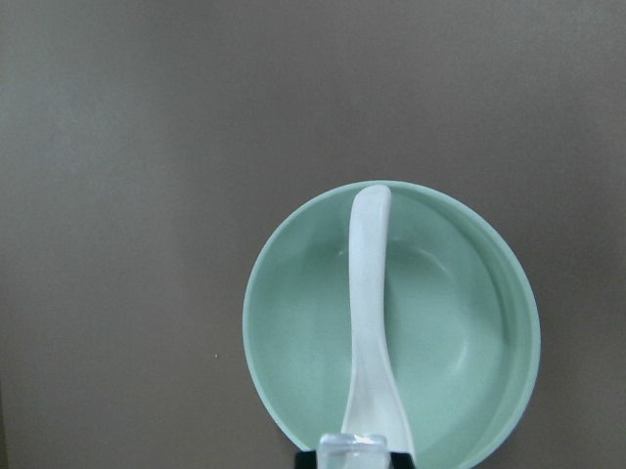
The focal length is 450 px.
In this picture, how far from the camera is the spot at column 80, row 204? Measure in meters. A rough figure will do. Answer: 0.35 meters
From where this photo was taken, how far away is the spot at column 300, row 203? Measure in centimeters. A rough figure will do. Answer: 28 centimeters
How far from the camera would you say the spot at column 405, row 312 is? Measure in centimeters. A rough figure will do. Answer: 25 centimeters
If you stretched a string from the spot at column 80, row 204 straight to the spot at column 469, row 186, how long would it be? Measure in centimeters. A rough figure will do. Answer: 28 centimeters
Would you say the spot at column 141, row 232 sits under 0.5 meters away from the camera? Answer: Yes
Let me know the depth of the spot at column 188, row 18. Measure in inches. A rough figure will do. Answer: 13 inches
